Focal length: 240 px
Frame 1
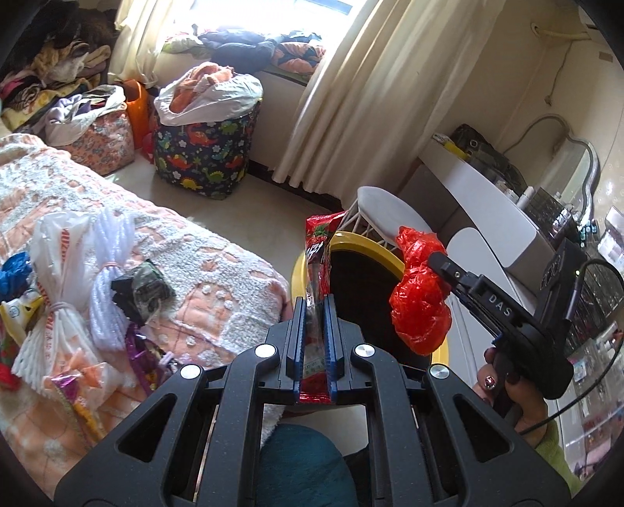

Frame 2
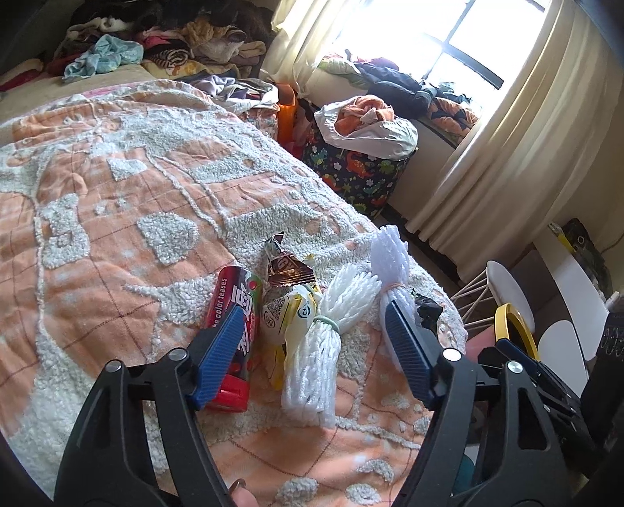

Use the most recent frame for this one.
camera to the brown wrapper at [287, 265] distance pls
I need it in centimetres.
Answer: 17.4 cm
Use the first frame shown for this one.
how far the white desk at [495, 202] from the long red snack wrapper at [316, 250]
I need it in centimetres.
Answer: 71.8 cm
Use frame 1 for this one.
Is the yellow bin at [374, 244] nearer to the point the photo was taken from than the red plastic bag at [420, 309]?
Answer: nope
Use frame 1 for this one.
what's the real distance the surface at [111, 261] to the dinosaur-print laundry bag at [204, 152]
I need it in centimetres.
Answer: 90.7 cm
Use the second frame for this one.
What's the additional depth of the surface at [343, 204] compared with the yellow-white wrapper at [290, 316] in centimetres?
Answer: 20.8 cm
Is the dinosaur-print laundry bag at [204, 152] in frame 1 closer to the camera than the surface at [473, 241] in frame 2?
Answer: yep
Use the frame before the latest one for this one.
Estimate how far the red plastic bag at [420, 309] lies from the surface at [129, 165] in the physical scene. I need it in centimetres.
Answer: 151.4 cm
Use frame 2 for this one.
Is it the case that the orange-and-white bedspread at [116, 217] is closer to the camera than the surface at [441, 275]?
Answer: yep
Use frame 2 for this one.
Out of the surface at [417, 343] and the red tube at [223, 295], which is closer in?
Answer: the surface at [417, 343]
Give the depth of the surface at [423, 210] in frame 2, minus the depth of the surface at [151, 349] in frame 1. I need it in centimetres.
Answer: 104.0 cm
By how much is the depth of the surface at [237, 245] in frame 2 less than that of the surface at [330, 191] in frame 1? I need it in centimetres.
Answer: 116.9 cm
